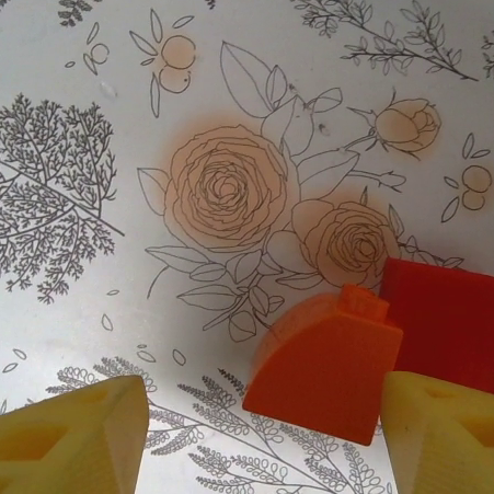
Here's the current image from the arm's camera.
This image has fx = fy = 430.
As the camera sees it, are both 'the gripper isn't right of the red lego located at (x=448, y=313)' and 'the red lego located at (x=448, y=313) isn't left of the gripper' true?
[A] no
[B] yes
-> [B] yes
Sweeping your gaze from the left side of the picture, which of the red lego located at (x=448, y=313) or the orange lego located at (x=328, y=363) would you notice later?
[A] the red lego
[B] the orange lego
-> [A] the red lego
